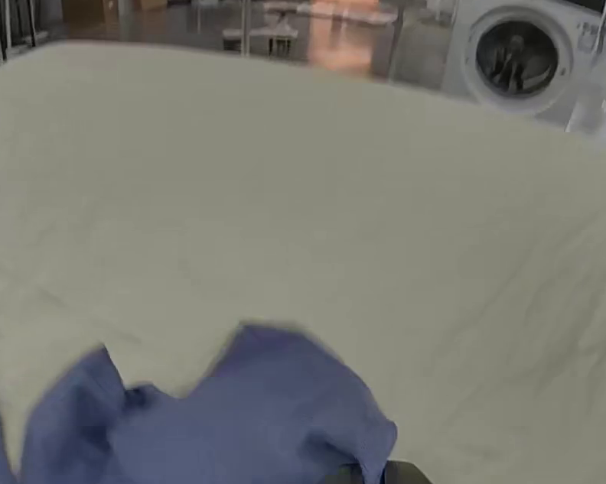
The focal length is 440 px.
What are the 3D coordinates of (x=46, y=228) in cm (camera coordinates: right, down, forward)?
(-23.8, -1.7, 36.4)

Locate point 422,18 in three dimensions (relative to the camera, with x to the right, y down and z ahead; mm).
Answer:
(1423, -2924, 5031)

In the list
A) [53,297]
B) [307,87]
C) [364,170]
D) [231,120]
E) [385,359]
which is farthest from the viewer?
[307,87]

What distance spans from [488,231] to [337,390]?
21.8 centimetres

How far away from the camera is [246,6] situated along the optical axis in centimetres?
200.5

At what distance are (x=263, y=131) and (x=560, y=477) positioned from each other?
0.46 metres

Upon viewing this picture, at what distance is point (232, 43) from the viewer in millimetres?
2905

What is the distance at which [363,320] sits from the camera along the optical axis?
0.935 feet

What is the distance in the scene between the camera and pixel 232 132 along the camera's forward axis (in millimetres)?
513

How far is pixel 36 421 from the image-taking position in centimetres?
21.7

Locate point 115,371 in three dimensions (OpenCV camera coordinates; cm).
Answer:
(-11.5, 7.4, 24.2)

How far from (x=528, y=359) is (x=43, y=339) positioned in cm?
33.2

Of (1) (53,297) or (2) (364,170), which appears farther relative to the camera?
(2) (364,170)

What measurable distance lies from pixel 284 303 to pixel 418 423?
122 mm

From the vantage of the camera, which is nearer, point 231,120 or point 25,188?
point 25,188

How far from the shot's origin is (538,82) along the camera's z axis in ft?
5.26

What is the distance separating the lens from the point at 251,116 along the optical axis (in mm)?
553

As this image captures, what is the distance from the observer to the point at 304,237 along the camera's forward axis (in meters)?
0.35

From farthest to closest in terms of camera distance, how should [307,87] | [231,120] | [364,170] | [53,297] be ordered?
[307,87] → [231,120] → [364,170] → [53,297]

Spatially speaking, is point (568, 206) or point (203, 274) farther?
point (568, 206)

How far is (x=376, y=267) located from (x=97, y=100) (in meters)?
0.53

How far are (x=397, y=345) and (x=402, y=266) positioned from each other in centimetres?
7.8

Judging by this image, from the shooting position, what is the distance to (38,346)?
26.3 cm
